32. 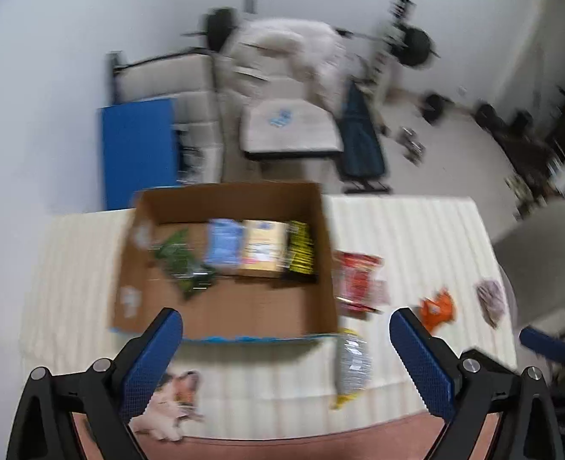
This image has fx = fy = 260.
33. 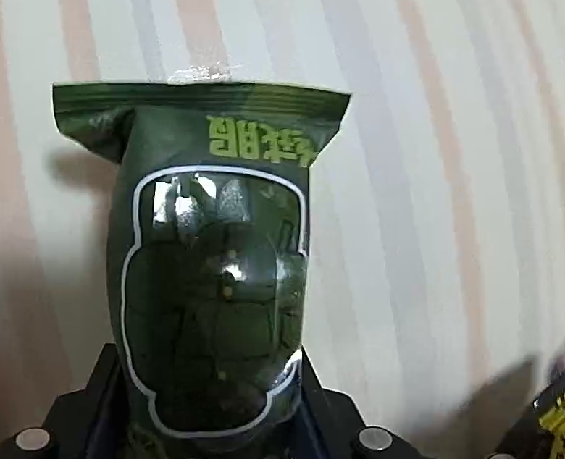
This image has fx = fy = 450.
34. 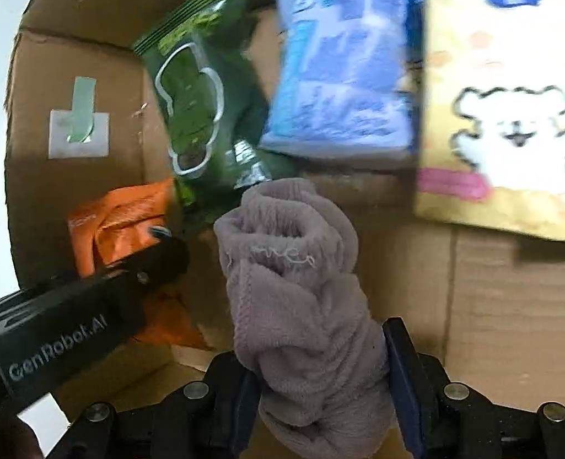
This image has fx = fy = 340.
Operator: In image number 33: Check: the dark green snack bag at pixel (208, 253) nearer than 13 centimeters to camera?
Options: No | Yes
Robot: Yes
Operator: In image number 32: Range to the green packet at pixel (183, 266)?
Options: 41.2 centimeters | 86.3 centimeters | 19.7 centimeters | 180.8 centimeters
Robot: 41.2 centimeters
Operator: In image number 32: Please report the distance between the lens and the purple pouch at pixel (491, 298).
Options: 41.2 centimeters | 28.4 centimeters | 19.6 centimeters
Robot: 41.2 centimeters
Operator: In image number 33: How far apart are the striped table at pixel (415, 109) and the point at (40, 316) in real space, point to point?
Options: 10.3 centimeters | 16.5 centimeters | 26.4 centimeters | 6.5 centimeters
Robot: 16.5 centimeters
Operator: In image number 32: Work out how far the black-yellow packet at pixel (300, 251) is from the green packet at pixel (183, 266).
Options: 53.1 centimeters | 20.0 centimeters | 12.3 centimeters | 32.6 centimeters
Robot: 20.0 centimeters
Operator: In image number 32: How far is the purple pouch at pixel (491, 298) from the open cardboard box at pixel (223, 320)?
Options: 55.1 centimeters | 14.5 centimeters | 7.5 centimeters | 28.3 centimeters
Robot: 55.1 centimeters
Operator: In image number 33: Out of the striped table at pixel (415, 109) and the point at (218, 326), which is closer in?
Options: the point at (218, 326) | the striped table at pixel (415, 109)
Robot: the point at (218, 326)
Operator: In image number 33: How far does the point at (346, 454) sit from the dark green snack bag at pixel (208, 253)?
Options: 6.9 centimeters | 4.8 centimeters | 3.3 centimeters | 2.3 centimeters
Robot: 4.8 centimeters
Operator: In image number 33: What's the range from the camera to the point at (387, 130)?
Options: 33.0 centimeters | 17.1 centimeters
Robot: 17.1 centimeters
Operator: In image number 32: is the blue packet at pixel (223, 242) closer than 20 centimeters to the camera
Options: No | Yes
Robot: No
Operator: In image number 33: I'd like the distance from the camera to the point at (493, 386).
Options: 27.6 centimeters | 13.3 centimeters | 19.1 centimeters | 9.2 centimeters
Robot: 19.1 centimeters
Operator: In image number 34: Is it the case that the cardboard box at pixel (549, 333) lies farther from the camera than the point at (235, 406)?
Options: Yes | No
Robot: Yes
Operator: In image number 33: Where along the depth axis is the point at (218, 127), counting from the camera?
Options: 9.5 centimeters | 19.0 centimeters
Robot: 9.5 centimeters
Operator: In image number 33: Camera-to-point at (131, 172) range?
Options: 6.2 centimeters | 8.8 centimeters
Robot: 8.8 centimeters
